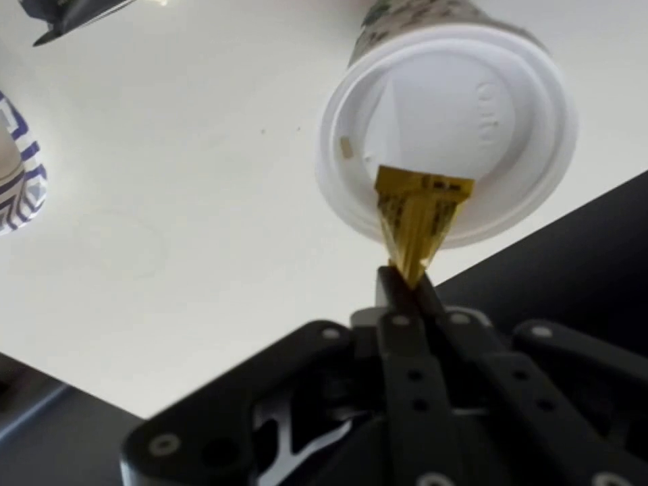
**Question:** does the spot at pixel (233, 258) sit closer to the lens than the spot at pixel (519, 84) does
(Y/N)
**Answer:** N.

**Question:** does the spot at pixel (382, 117) sit closer to the lens than the spot at pixel (175, 212) does
(Y/N)
**Answer:** Y.

**Question:** does the spot at pixel (229, 233) sit closer to the lens than the spot at pixel (510, 376) does
(Y/N)
**Answer:** N.

**Question:** depth of the spot at pixel (525, 301)
Roughly is fine.
**Answer:** Around 0.41 metres.

**Question:** how far apart the spot at pixel (519, 84) and the spot at pixel (233, 258)
Roughly is fine.
**Answer:** Best guess: 0.27 metres.

**Question:** What's the length of the vector from the spot at pixel (510, 376) to the spot at pixel (229, 233)? Roughly is fine.
**Answer:** Best guess: 0.30 metres.

